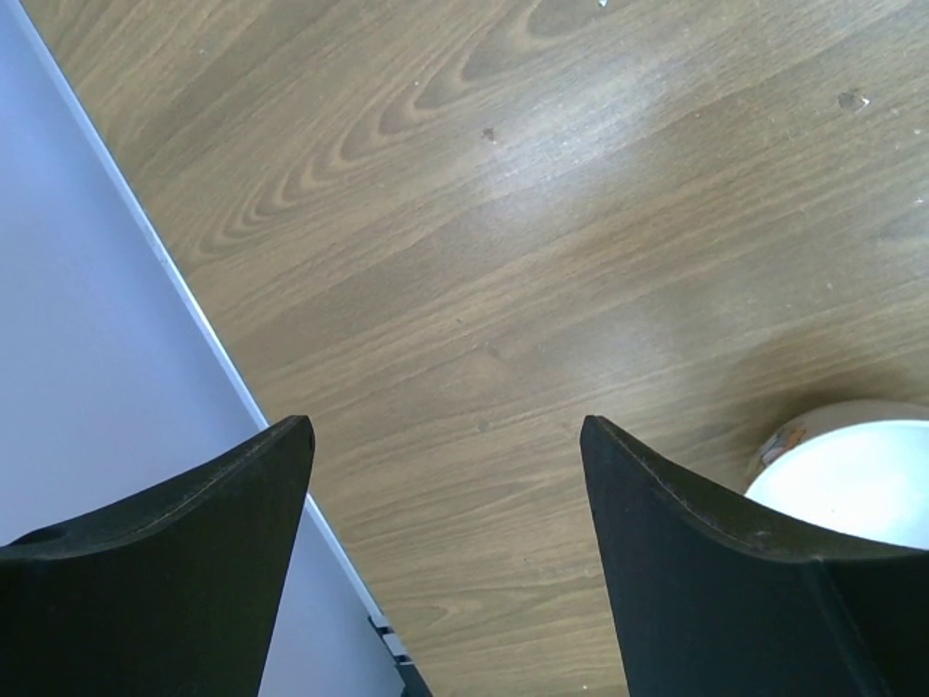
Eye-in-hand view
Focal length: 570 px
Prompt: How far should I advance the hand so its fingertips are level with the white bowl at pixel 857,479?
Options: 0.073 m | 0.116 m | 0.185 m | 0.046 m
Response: 0.046 m

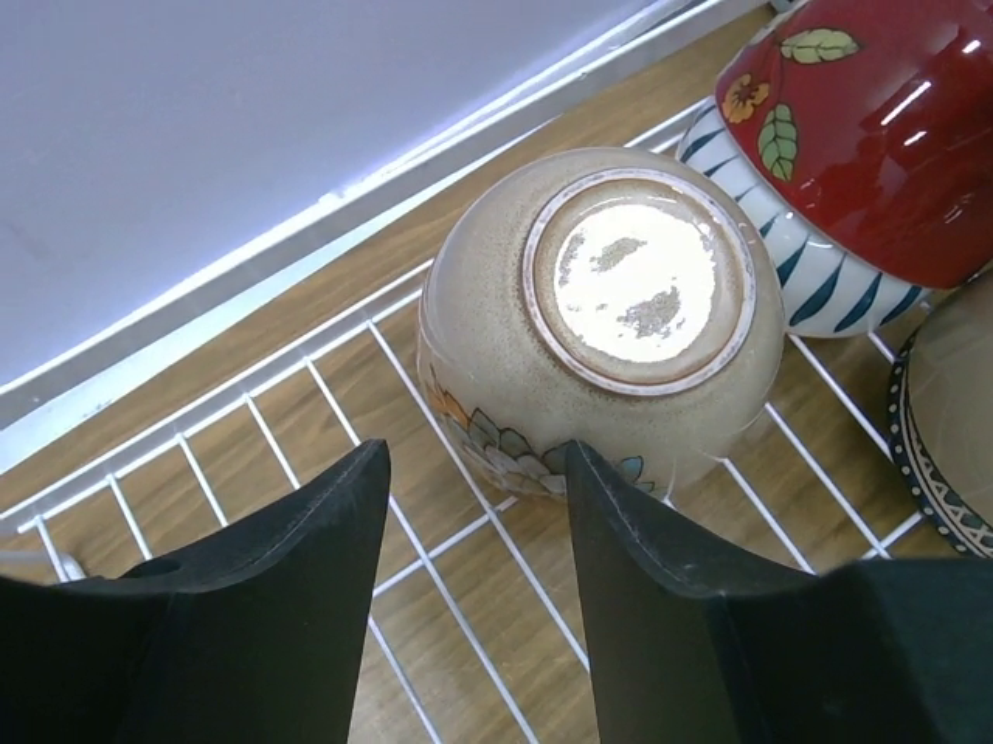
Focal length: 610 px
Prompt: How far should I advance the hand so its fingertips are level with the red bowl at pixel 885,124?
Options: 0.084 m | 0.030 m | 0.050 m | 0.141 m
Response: 0.084 m

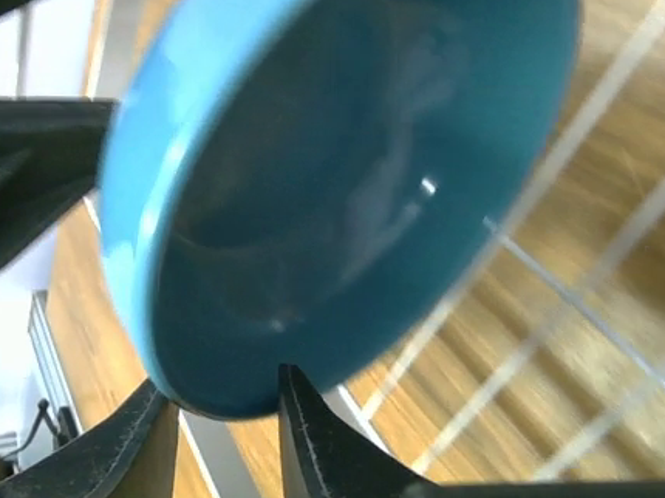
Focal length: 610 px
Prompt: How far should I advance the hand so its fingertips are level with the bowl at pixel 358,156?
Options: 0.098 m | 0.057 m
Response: 0.057 m

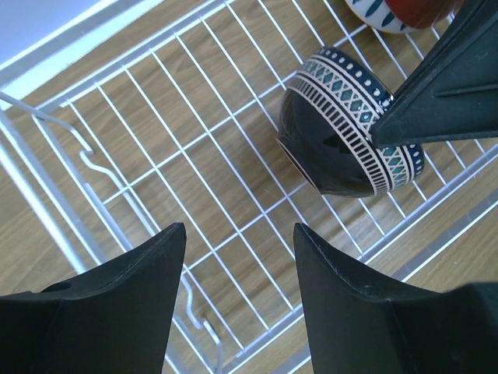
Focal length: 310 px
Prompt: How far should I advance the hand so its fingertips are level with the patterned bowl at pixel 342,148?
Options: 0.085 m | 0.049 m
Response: 0.049 m

